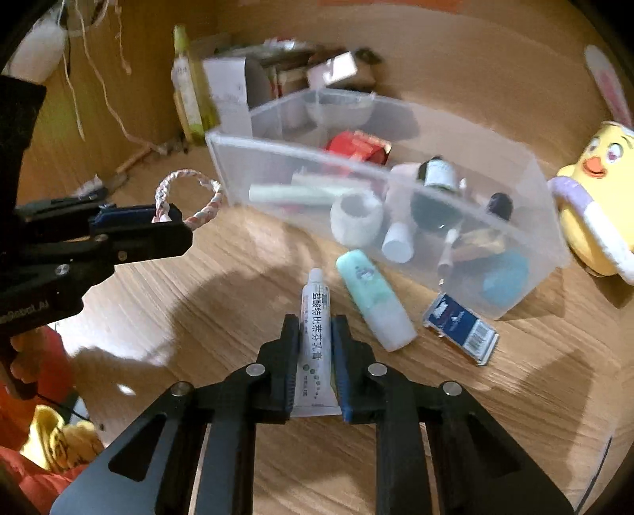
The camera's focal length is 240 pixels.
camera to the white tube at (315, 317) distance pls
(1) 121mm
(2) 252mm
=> (1)
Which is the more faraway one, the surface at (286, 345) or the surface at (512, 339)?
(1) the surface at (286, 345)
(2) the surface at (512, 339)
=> (2)
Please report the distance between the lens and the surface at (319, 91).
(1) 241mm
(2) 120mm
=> (1)
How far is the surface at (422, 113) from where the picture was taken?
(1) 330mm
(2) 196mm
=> (2)
